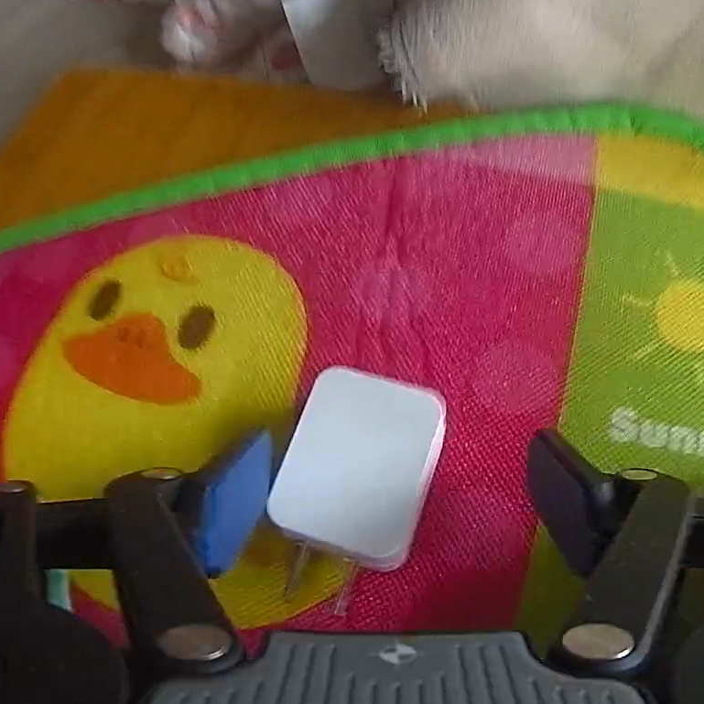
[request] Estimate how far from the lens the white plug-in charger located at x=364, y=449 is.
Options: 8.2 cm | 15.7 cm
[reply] 15.7 cm
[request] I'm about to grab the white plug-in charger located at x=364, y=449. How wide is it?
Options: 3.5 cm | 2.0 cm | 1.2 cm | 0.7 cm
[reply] 3.5 cm
